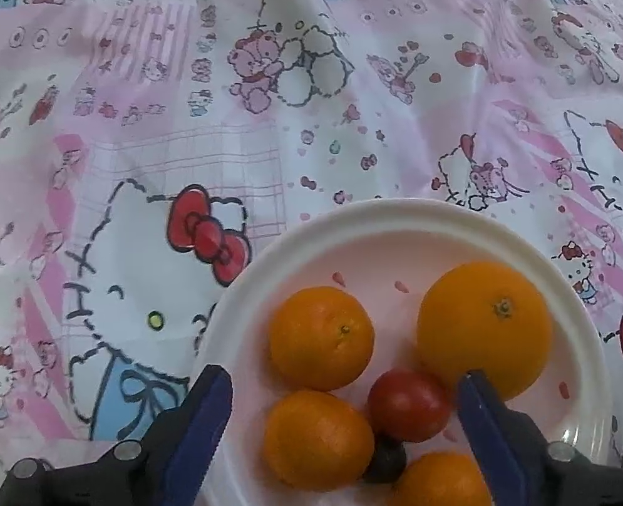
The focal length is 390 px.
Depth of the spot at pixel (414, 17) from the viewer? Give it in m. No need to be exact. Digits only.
0.27
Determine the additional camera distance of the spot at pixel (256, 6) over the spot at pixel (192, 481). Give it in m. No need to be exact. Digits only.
0.18
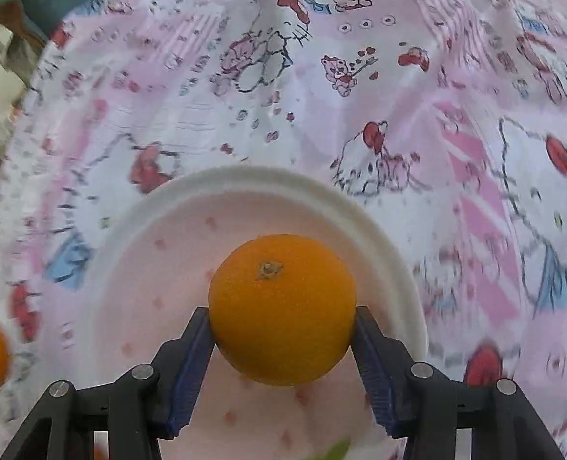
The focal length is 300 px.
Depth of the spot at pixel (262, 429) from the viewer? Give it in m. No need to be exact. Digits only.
0.13
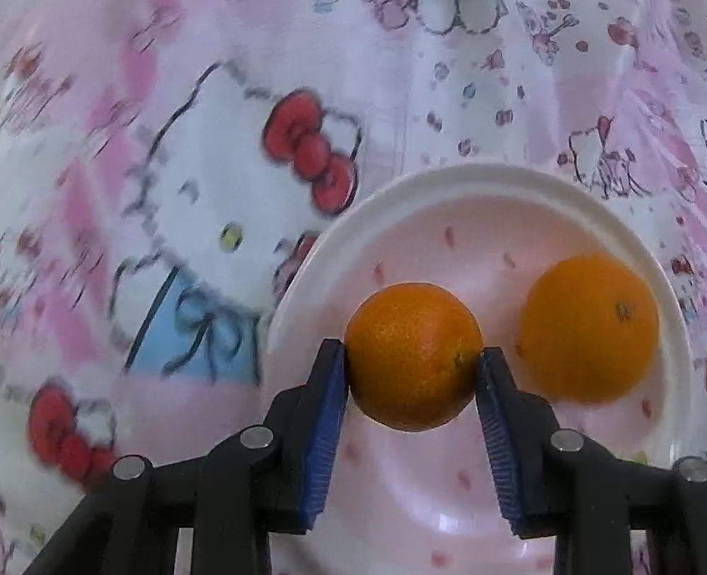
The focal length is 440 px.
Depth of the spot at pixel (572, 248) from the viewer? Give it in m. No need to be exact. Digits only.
0.18
